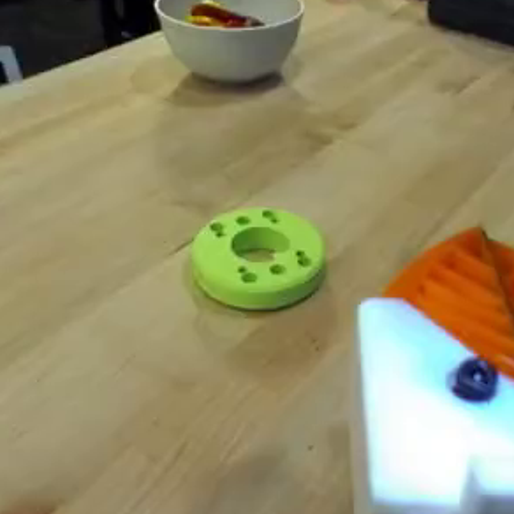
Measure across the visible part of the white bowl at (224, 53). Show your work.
Actual span ≈ 13.0 cm
Edges: (164, 32), (298, 32)
Span in the image = 298 − 164 = 134 px
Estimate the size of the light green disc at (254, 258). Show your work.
Actual span ≈ 8.5 cm
Edges: (192, 258), (324, 258)
Span in the image = 324 − 192 = 132 px
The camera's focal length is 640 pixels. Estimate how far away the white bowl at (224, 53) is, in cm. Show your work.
Distance = focal length × actual span ÷ span in the image = 640 × 13.0 ÷ 134 = 62.1 cm
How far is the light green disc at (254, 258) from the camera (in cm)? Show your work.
Distance = focal length × actual span ÷ span in the image = 640 × 8.5 ÷ 132 = 41.2 cm
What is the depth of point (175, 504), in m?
0.300
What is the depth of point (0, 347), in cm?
36.9
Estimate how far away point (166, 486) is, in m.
0.306
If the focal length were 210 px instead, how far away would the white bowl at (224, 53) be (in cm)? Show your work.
Distance = focal length × actual span ÷ span in the image = 210 × 13.0 ÷ 134 = 20.4 cm
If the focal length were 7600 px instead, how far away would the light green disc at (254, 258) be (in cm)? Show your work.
Distance = focal length × actual span ÷ span in the image = 7600 × 8.5 ÷ 132 = 489.4 cm
